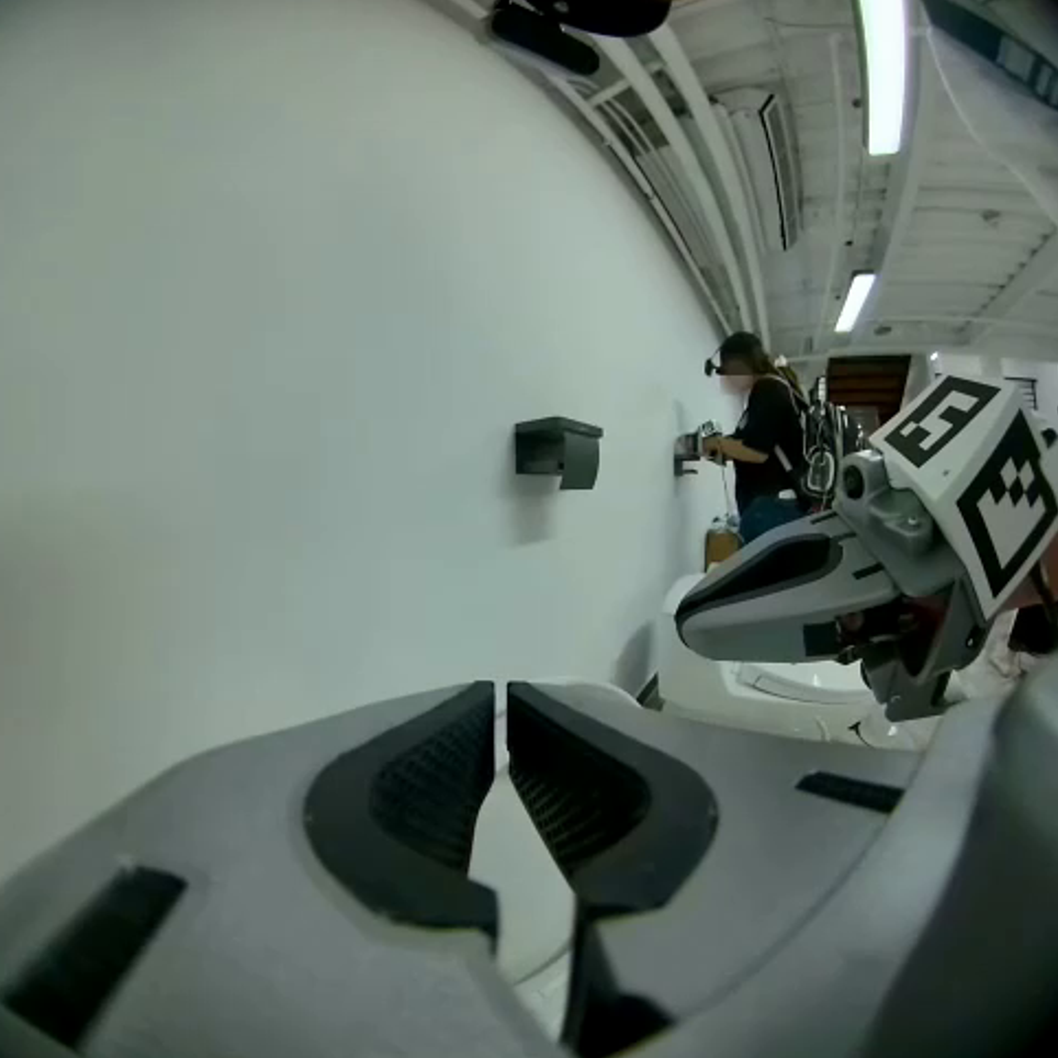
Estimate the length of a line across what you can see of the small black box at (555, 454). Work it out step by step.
Actual span ≈ 16.7 cm
Edges: (514, 454), (598, 454)
Apparent span = 598 - 514 = 84 px
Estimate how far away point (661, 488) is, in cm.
127.0
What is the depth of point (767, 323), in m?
2.364
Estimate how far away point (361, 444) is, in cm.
41.7
